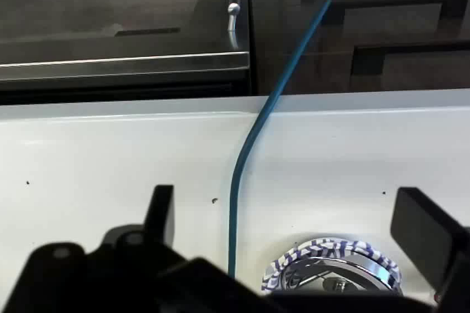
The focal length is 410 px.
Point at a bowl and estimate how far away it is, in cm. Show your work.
Position in the image: (330, 246)
Edge pixels: (270, 264), (397, 265)
Apparent size = √((397 − 270)² + (265 − 264)²) = 127 px
Physical size ≈ 13.2 cm
Depth = focal length × physical size / apparent size = 410 × 13.2 / 127 = 42.6 cm
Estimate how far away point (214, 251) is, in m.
0.49
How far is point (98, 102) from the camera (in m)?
0.42
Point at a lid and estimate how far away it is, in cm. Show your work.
Position in the image: (341, 272)
Edge pixels: (270, 264), (397, 265)
Apparent size = √((397 − 270)² + (265 − 264)²) = 127 px
Physical size ≈ 13.1 cm
Depth = focal length × physical size / apparent size = 410 × 13.1 / 127 = 42.3 cm
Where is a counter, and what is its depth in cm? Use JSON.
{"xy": [125, 163], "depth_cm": 42.9}
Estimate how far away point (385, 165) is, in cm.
40.6
